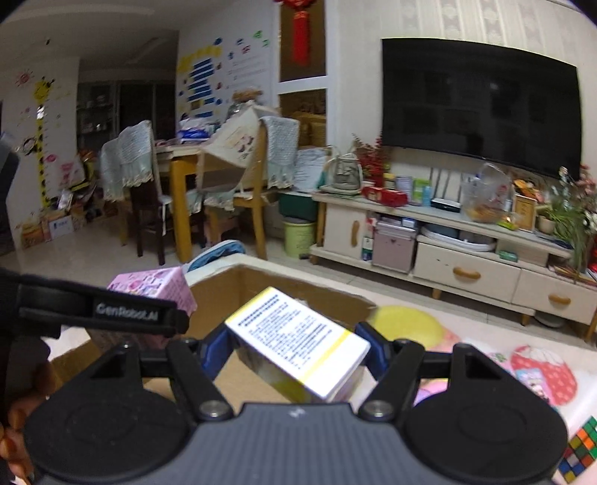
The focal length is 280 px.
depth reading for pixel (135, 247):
6 ft
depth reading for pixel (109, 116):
9 ft
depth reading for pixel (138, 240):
5 ft
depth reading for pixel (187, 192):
5 ft
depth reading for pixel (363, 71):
4 ft
